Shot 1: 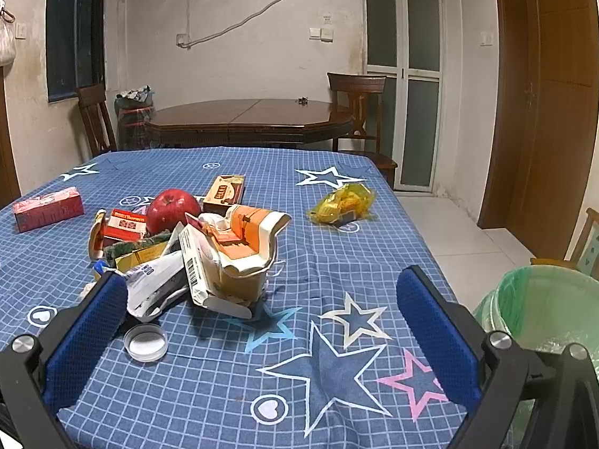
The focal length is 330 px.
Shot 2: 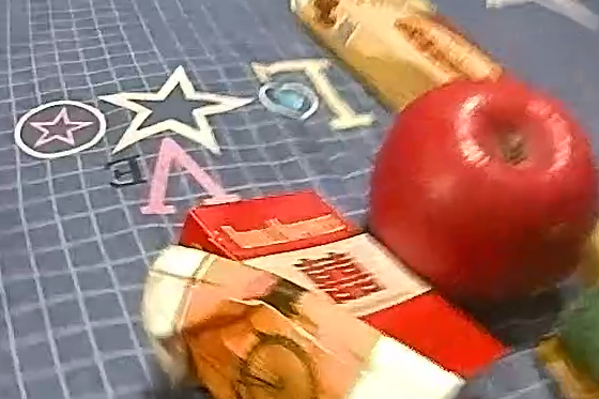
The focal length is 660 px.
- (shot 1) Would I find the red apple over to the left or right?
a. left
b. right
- a
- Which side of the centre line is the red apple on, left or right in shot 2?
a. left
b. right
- b
